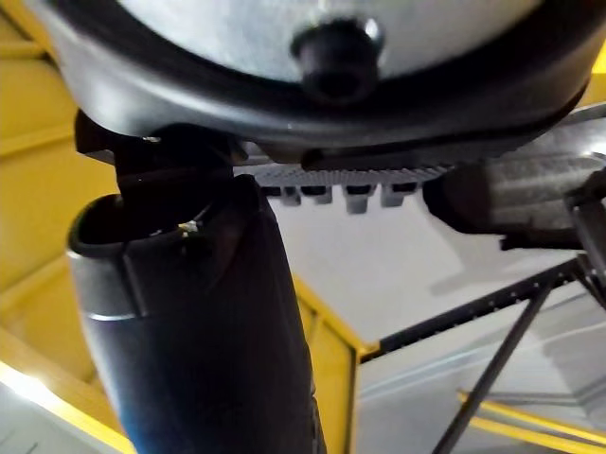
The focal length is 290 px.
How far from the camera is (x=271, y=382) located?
69mm

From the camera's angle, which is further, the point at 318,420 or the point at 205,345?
the point at 318,420

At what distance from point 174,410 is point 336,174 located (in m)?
0.070

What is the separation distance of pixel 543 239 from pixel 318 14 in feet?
0.526

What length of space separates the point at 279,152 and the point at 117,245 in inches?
1.49

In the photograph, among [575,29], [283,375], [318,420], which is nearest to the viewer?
[575,29]

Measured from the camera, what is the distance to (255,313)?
66mm

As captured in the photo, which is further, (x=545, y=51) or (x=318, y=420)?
(x=318, y=420)

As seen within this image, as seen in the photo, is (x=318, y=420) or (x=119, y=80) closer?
(x=119, y=80)

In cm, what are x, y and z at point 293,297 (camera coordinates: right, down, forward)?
(-0.4, 1.9, 8.1)

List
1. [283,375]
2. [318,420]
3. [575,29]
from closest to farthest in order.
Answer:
[575,29] < [283,375] < [318,420]

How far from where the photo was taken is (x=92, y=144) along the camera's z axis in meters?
0.067

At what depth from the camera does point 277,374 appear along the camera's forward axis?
70 mm

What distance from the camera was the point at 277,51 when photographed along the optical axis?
49 mm

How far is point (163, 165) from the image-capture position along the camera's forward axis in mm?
64

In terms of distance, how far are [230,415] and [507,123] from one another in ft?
0.290

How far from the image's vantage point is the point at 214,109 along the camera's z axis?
0.053 meters

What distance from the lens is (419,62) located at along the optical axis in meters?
0.053

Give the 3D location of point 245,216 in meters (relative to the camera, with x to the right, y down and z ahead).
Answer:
(-0.014, -0.003, 0.065)

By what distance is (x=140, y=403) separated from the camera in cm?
6.2

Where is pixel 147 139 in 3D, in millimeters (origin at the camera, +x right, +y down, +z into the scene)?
(-36, -20, 65)

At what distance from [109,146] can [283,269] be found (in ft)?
0.165

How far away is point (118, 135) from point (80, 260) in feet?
0.096
